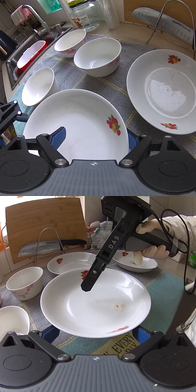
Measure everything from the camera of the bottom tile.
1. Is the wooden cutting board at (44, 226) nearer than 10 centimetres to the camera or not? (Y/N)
N
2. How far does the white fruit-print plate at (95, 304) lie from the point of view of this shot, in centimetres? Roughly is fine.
19 centimetres
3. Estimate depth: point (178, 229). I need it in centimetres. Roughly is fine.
16 centimetres
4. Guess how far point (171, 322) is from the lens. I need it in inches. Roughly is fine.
8 inches
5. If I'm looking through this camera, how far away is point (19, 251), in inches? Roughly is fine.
12 inches
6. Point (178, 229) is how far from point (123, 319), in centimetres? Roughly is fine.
22 centimetres
